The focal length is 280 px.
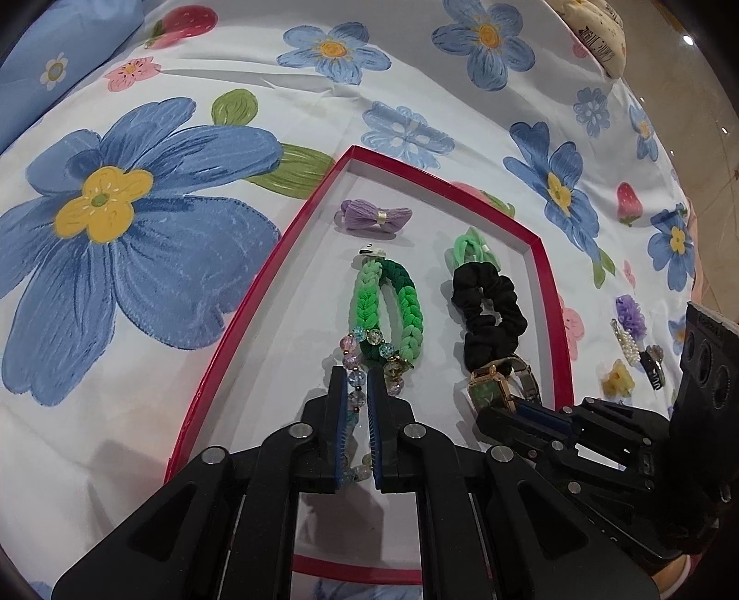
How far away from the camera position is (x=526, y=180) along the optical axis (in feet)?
1.130

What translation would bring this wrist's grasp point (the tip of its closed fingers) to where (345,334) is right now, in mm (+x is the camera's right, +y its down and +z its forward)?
(-6, -18, 26)

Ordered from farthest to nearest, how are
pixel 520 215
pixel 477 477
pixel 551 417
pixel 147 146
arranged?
pixel 520 215, pixel 147 146, pixel 551 417, pixel 477 477

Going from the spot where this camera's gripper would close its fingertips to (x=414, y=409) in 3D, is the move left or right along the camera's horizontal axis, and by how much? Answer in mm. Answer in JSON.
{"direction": "right", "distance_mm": 33}

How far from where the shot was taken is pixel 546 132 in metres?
0.346

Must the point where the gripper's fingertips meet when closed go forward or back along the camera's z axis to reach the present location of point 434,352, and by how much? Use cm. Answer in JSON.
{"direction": "forward", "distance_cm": 4.1}

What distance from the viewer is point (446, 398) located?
15.7cm

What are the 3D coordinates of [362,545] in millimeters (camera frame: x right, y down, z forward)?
(3, 116, 100)

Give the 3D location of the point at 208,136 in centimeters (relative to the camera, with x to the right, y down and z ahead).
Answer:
(-12.4, -14.2, 18.7)

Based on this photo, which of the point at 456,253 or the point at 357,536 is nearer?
the point at 357,536

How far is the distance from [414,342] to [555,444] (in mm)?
95

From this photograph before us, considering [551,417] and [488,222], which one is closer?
[551,417]

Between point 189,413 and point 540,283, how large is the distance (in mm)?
283

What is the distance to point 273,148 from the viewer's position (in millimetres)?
206

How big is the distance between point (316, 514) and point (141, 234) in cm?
18.4

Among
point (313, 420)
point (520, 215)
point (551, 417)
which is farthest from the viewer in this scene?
point (520, 215)

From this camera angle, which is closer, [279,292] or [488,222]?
[279,292]

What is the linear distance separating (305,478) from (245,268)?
4.75 inches

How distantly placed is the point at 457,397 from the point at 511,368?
0.144ft

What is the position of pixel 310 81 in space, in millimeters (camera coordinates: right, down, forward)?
(-53, -254, 249)

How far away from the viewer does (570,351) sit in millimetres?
216

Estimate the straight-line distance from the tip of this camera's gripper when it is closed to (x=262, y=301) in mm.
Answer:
63

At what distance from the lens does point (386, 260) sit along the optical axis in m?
0.184

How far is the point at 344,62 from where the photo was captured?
0.862ft

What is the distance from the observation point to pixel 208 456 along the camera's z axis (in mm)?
63

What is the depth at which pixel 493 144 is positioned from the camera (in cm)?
33.9

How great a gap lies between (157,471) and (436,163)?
1.157ft
